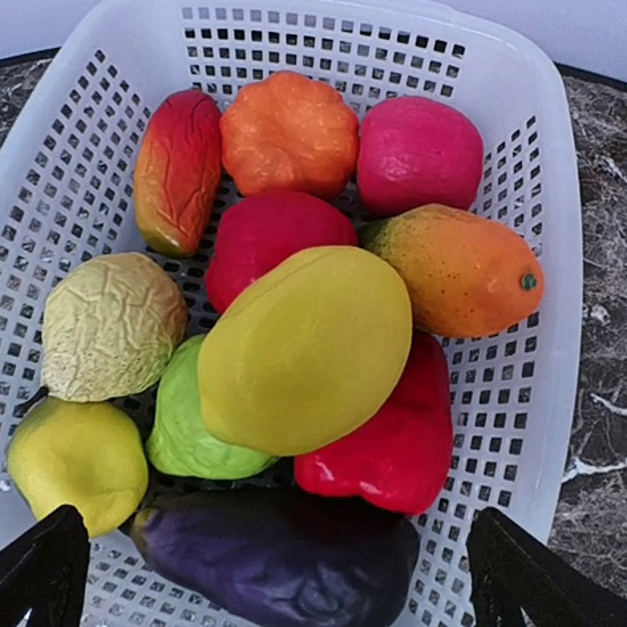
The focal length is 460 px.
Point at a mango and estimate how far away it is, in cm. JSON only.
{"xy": [303, 360], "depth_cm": 13.2}
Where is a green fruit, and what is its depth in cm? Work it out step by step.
Location: (181, 447)
Edges: (163, 374), (224, 479)
Apparent size = √((224 - 163)² + (479 - 374)²) = 121 px
True size ≈ 5.4 cm
Depth = focal length × true size / apparent size = 460 × 5.4 / 121 = 20.5 cm
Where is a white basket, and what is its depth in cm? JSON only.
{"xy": [55, 201], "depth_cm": 21.3}
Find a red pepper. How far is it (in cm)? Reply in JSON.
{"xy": [393, 460], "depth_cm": 17.1}
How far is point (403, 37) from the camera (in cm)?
21.6
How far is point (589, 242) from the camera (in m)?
0.268
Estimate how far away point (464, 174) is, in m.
0.209
